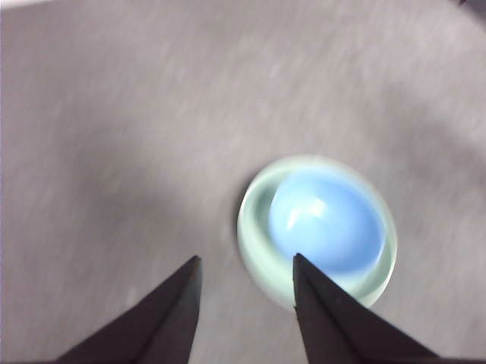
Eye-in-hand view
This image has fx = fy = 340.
How far ahead of the fingertips, in the direction they point, is the green plate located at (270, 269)?

0.235 metres

Would a 0.4 metres advance of the TCP along its approach vector fall short of the blue bowl located at (324, 219)?

No

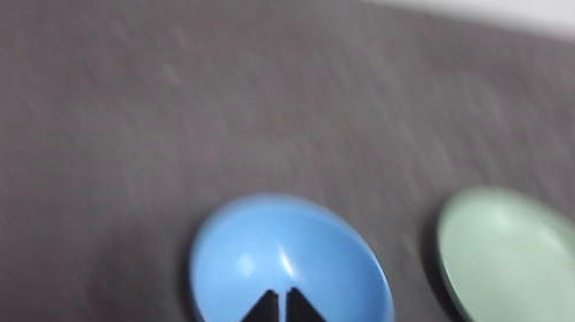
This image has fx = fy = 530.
How far ahead of the fingertips, in the direction they point, is the green plate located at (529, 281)?

0.317 metres

Would a 0.11 metres advance of the TCP along its approach vector fall short of the blue bowl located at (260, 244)?

Yes

